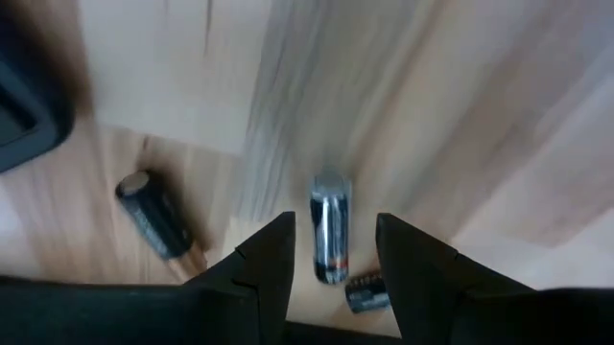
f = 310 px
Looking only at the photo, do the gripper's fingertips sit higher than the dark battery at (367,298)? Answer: Yes.
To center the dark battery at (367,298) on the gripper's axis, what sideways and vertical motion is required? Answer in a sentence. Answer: Go 1.6 centimetres right and 4.3 centimetres down.
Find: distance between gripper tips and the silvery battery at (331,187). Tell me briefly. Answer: Looks like 1.7 centimetres.
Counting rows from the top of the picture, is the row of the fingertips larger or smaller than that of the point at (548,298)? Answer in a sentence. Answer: The row number is smaller for the fingertips.
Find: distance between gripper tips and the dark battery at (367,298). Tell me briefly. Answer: Looks like 4.8 centimetres.
